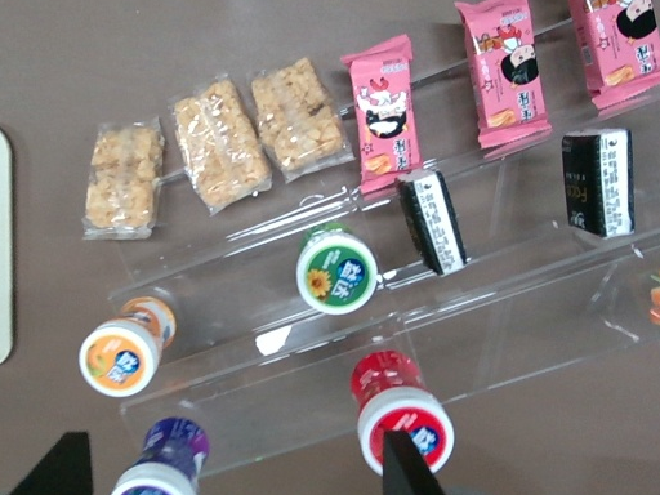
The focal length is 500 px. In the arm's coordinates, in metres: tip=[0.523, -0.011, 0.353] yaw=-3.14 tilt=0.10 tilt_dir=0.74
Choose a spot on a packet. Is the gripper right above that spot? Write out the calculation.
Packet: pixel (512, 110)
Spot straight below the gripper: (289, 249)
Offset right in the image ≈ 0.189 m
Offset up in the image ≈ 0.126 m
Image right, in the arm's axes = (cos(yaw), sin(yaw)) = (cos(-3.14), sin(-3.14)) = (-1.000, -0.002)
Image up, in the arm's axes = (-sin(yaw), cos(yaw)) = (0.002, -1.000)
Move = offset right × image right + offset up × image up = 0.189 × (-1.000, -0.002) + 0.126 × (0.002, -1.000) = (-0.189, -0.126) m
Goal = tip + move = (0.523, -0.011) + (-0.189, -0.126) = (0.334, -0.137) m
Length of the move = √((-0.189)² + (-0.126)²) = 0.227 m
Lined up (within 0.02 m)? 0.227 ≥ 0.02, so no
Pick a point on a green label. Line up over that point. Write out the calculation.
Green label: pixel (337, 277)
Spot straight below the gripper: (289, 249)
Offset right in the image ≈ 0.040 m
Offset up in the image ≈ 0.008 m (as if seen from straight overhead; perspective puts the point's pixel below the landing spot)
Image right, in the arm's axes = (cos(yaw), sin(yaw)) = (cos(-3.14), sin(-3.14)) = (-1.000, -0.002)
Image up, in the arm's axes = (-sin(yaw), cos(yaw)) = (0.002, -1.000)
Move = offset right × image right + offset up × image up = 0.040 × (-1.000, -0.002) + 0.008 × (0.002, -1.000) = (-0.040, -0.008) m
Goal = tip + move = (0.523, -0.011) + (-0.040, -0.008) = (0.483, -0.019) m
Length of the move = √((-0.040)² + (-0.008)²) = 0.041 m
Already lined up (within 0.02 m)? 0.041 ≥ 0.02, so no
